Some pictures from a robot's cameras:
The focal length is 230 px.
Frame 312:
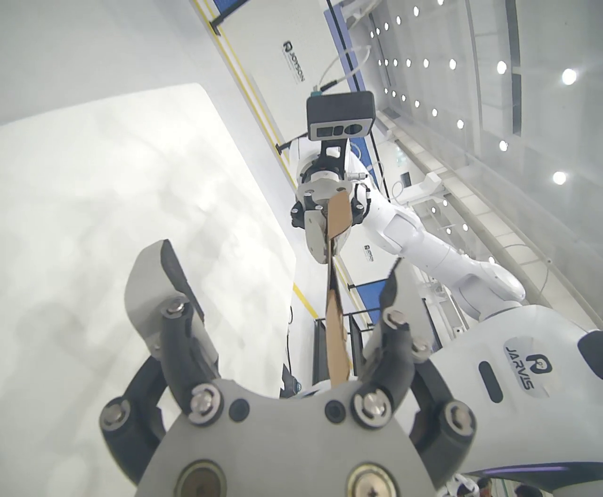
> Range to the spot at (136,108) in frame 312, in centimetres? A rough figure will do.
approx. 34 cm
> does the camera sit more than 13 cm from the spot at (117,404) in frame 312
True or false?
false
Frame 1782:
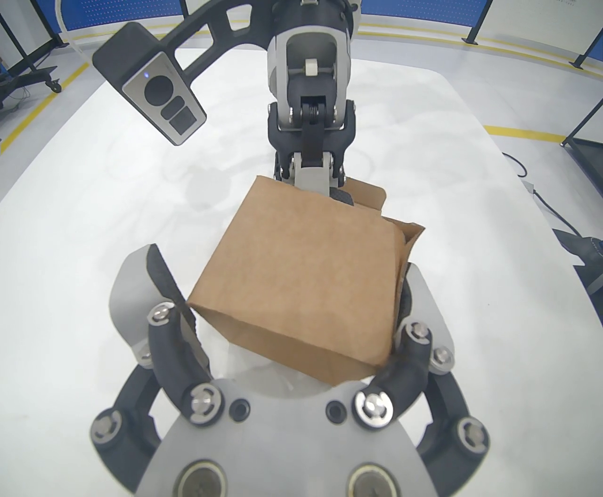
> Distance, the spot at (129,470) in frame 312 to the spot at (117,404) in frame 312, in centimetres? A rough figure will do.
approx. 2 cm
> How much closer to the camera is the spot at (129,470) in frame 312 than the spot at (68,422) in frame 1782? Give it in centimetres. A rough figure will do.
7 cm
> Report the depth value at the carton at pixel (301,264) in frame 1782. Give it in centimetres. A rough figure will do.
approx. 10 cm
